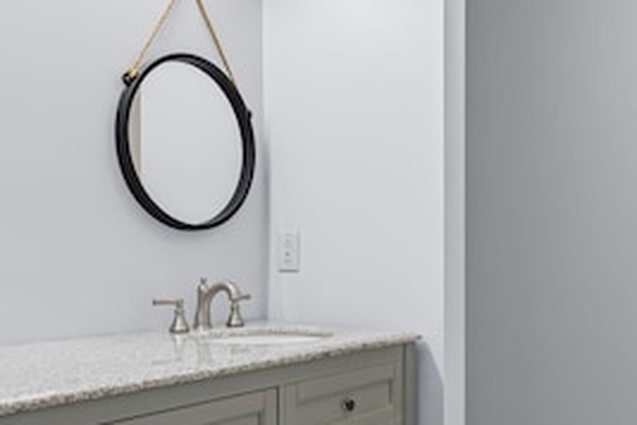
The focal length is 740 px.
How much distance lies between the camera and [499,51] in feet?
9.48

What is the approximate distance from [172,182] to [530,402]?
1.59 m

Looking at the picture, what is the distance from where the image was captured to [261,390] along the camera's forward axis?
1.39 metres

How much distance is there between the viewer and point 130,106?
185 centimetres

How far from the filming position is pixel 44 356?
1404 mm

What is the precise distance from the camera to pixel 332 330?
1.99m

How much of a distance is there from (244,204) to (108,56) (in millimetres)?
567

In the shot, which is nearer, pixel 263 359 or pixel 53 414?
pixel 53 414

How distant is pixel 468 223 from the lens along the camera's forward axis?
293cm

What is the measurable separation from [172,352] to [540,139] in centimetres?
176

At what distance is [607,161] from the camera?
2618mm

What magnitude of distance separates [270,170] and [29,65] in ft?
2.56

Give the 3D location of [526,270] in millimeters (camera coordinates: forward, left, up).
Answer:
(2764, -769, -225)

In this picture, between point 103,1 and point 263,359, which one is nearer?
point 263,359

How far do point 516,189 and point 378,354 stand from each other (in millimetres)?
1304

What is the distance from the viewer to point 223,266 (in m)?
2.11

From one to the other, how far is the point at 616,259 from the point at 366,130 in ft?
3.66

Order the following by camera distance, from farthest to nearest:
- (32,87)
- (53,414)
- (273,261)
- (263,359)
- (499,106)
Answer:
(499,106)
(273,261)
(32,87)
(263,359)
(53,414)

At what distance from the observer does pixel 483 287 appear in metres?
2.87

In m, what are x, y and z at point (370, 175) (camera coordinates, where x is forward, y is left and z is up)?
(2.01, -0.14, 0.09)

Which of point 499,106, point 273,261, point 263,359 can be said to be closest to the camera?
point 263,359

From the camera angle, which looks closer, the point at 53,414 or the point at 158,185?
the point at 53,414

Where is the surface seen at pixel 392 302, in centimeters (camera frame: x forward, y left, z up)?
(194, -19, -24)
